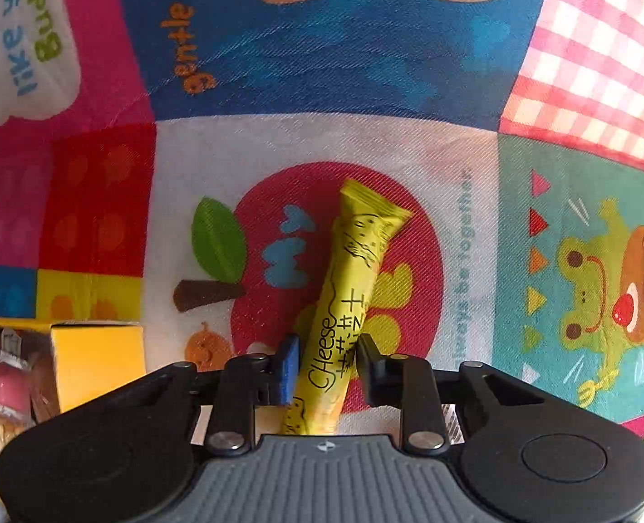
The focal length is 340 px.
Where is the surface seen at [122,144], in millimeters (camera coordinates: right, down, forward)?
(-126, -74, 177)

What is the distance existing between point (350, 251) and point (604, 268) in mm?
173

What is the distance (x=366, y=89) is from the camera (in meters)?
0.16

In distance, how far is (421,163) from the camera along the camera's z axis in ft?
0.56

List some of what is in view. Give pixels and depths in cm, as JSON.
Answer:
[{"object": "box", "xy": [95, 364], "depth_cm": 12.5}, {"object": "cheese stick", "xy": [349, 300], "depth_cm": 13.5}]

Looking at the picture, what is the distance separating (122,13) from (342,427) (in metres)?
0.24

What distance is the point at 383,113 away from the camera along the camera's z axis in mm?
169

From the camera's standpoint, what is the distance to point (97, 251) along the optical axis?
0.576ft

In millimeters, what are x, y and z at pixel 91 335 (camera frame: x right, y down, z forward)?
(-105, 33, 125)

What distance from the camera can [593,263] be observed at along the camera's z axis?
0.539 feet

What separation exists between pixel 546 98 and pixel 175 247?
0.726 feet

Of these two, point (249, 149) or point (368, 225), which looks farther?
point (249, 149)

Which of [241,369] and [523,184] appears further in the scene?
[523,184]

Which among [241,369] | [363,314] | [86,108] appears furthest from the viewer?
[86,108]

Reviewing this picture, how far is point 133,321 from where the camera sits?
0.562 feet

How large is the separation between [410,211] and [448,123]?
56mm

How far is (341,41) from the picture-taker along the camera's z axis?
0.13 m

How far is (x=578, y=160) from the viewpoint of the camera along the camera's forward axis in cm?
16.5
